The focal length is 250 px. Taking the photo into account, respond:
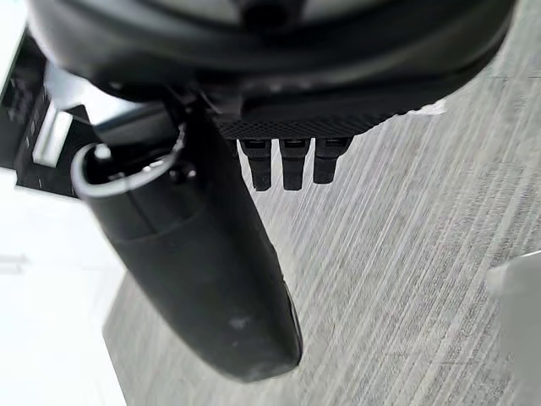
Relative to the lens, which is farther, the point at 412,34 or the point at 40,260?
the point at 40,260

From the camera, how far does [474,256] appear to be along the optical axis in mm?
535

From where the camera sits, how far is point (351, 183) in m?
0.760

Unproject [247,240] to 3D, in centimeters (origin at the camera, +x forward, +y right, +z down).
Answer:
(6.4, -0.7, 0.9)

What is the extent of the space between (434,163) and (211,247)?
709 millimetres

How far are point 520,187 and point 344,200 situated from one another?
15.12 inches

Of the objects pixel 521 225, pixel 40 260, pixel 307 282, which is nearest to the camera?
pixel 521 225

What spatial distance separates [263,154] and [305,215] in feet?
2.337

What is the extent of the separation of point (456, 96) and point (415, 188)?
0.246 metres

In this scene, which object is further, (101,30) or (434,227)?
(434,227)

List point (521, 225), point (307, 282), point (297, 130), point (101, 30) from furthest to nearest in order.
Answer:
1. point (307, 282)
2. point (521, 225)
3. point (297, 130)
4. point (101, 30)

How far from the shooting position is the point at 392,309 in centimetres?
61.2

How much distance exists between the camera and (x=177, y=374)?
104.8cm

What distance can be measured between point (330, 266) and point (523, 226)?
43.4cm

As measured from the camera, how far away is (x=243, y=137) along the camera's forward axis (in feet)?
0.283

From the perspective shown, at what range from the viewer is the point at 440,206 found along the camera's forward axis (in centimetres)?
59.6

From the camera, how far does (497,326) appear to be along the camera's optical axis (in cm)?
48.6

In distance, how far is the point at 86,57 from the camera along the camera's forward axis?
0.045m

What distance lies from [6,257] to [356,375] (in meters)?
1.472

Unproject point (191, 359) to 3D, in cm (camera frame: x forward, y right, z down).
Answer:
(101.5, -33.1, 61.3)

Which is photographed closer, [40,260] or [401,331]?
[401,331]

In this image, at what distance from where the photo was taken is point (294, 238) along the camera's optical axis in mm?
842

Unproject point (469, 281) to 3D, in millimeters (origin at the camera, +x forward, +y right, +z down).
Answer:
(531, 410, 157)
